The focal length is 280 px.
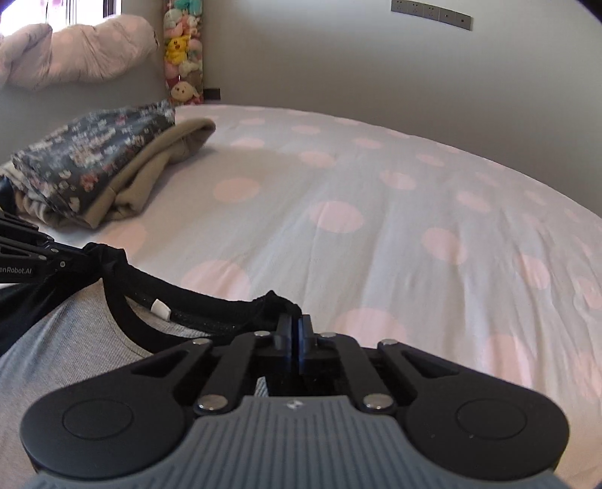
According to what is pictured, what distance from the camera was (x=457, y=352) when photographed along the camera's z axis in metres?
0.216

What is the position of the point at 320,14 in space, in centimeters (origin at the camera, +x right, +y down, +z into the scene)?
(13.1, -131.2, 111.7)

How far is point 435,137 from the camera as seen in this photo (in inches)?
50.86

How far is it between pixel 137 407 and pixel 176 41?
1.971m

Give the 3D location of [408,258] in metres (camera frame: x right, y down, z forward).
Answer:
(0.129, 0.004, 0.308)

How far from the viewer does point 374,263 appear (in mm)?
300

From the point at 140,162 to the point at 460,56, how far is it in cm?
150.5

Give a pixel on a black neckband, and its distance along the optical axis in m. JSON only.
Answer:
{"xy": [121, 308], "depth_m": 0.214}

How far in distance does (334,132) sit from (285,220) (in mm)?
400

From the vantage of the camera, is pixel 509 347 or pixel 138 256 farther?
pixel 138 256

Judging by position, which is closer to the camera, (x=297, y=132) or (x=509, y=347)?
(x=509, y=347)

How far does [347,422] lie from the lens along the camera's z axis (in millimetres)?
50

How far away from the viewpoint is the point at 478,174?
1.779 feet

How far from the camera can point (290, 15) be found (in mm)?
1172

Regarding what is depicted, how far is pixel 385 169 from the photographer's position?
493 millimetres

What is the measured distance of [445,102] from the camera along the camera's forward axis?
116.2 cm

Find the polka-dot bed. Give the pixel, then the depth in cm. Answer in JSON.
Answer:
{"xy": [414, 210], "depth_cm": 38.9}

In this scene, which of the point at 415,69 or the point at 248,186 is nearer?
the point at 248,186

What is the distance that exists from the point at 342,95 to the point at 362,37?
14.53 inches
